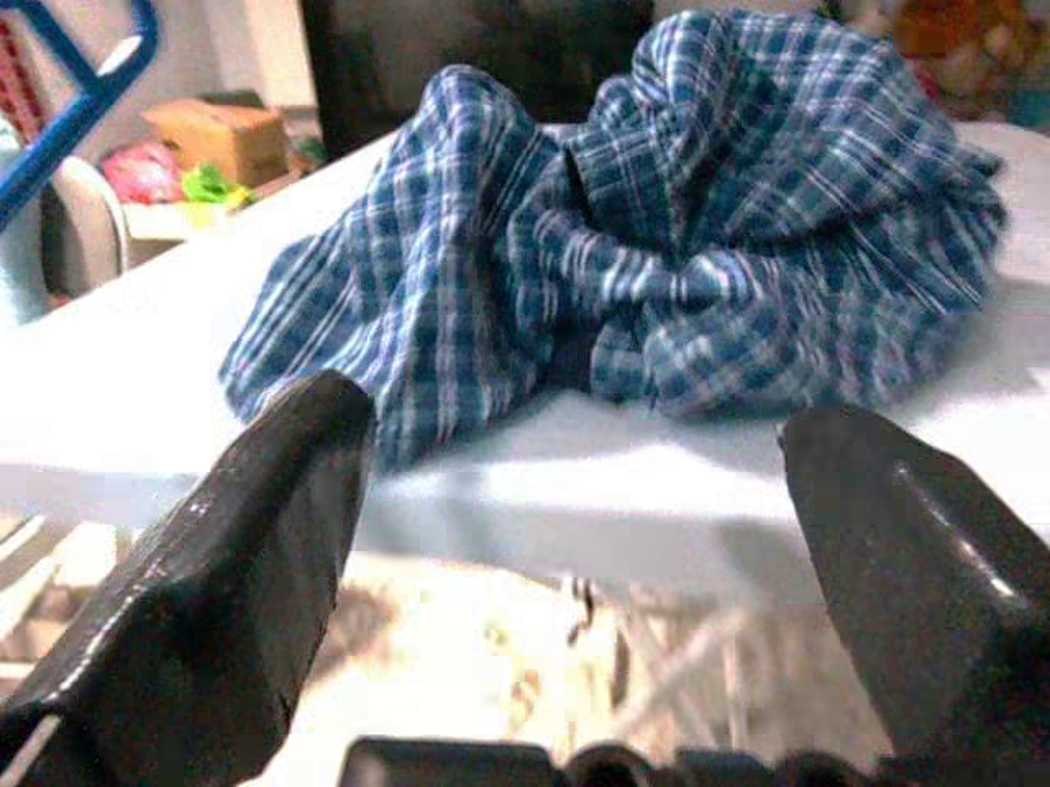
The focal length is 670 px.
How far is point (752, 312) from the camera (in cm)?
20.5
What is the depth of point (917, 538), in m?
0.071
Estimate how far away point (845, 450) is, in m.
0.087
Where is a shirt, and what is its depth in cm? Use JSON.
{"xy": [658, 213], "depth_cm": 24.4}
